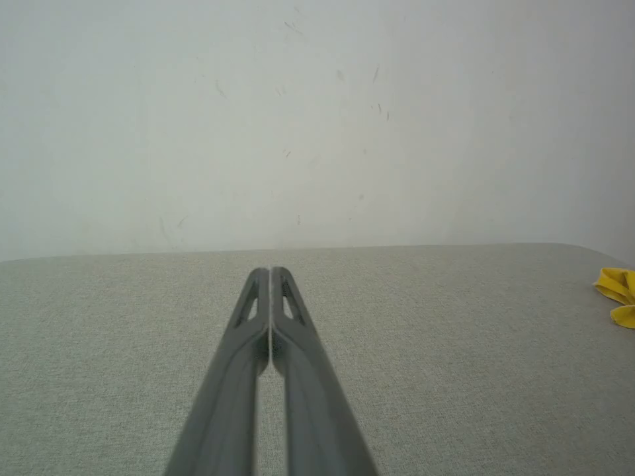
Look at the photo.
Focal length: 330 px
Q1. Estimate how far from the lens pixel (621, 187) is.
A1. 81.1 centimetres.

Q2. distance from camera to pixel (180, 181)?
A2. 56.9 centimetres.

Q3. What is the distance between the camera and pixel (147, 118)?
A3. Depth: 51.2 centimetres.

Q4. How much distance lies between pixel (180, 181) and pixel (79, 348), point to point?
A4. That's roughly 35.9 centimetres.

